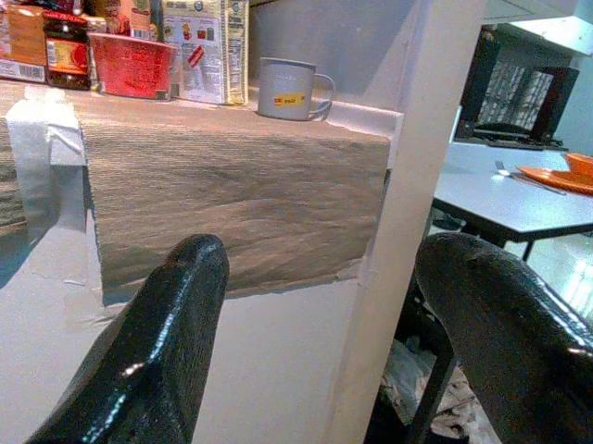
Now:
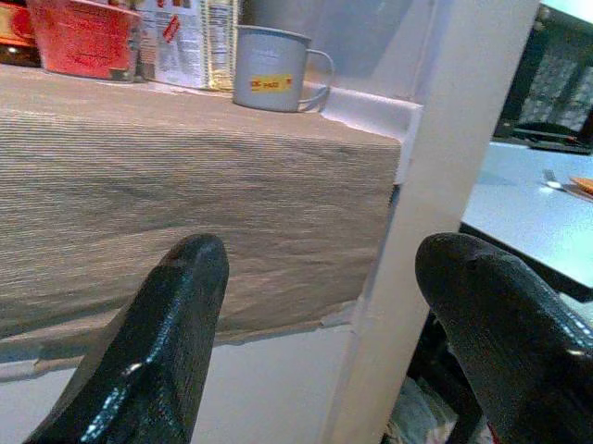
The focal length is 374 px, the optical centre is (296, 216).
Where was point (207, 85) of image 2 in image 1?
[226, 101]
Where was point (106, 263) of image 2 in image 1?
[204, 225]
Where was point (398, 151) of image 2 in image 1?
[389, 145]
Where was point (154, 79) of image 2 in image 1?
[178, 96]
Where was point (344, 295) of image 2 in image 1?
[353, 254]
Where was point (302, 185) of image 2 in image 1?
[327, 170]
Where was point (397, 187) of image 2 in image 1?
[388, 171]
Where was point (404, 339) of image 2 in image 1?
[397, 291]
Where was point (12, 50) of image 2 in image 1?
[70, 77]
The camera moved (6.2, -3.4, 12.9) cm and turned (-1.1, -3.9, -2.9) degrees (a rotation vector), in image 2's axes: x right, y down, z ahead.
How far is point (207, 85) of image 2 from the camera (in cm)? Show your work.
Same point in image 1: (226, 101)
Lens distortion: small
Corrected for the turn = (226, 101) rotated by (1.1, 3.9, 2.9) degrees = (258, 92)
Parallax in x = 258 - 207 = 51 px
Pixels from centre = 258 - 296 = -38 px
Depth = (focal length * move right - pixels from centre * move ahead) / parallax = (374 * 6.2 - (-38) * 12.9) / 51 = (2318.8 - (-490.2)) / 51 = 2809 / 51 = 55.1 cm
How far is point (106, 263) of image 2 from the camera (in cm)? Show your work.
Same point in image 1: (204, 225)
Lens distortion: small
Corrected for the turn = (204, 225) rotated by (1.1, 3.9, 2.9) degrees = (230, 214)
Parallax in x = 230 - 106 = 124 px
Pixels from centre = 230 - 296 = -66 px
Depth = (focal length * move right - pixels from centre * move ahead) / parallax = (374 * 6.2 - (-66) * 12.9) / 124 = (2318.8 - (-851.4)) / 124 = 3170.2 / 124 = 25.6 cm
